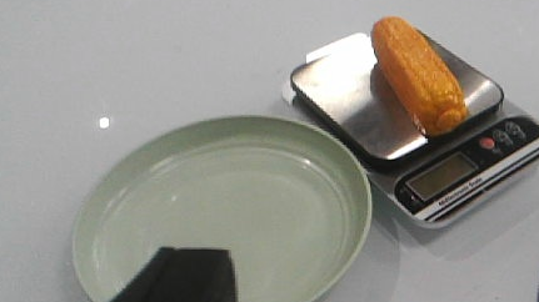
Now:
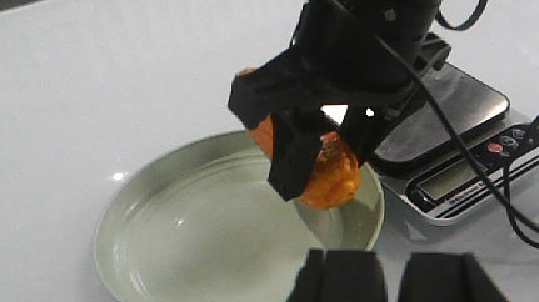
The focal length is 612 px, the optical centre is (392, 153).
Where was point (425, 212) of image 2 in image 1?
[414, 214]
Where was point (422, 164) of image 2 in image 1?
[411, 160]
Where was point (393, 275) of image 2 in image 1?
[383, 278]
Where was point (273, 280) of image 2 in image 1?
[258, 281]
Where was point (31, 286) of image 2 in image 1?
[12, 279]
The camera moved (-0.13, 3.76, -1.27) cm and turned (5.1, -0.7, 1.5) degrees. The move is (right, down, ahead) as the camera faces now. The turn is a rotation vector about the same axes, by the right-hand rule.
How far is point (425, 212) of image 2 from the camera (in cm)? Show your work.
Same point in image 1: (414, 214)
Lens distortion: small
With the camera's turn undone = (414, 214) rotated by (-5.1, 0.7, -1.5) degrees = (424, 269)
Disparity in y = 269 − 212 = 57 px
Pixels from centre = 269 − 153 = 116 px
Depth = (focal length × move down − pixels from centre × move ahead) ÷ disparity = (612 × 3.76 − 116 × (-1.27)) ÷ 57 = (2301.12 − (-147.32)) ÷ 57 = 2448.44 ÷ 57 = 43.0 cm
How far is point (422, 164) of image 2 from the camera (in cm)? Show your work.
Same point in image 1: (411, 160)
Lens distortion: small
With the camera's turn undone = (411, 160) rotated by (-5.1, 0.7, -1.5) degrees = (419, 214)
Disparity in y = 214 − 164 = 50 px
Pixels from centre = 214 − 153 = 61 px
Depth = (focal length × move down − pixels from centre × move ahead) ÷ disparity = (612 × 3.76 − 61 × (-1.27)) ÷ 50 = (2301.12 − (-77.47)) ÷ 50 = 2378.59 ÷ 50 = 47.6 cm
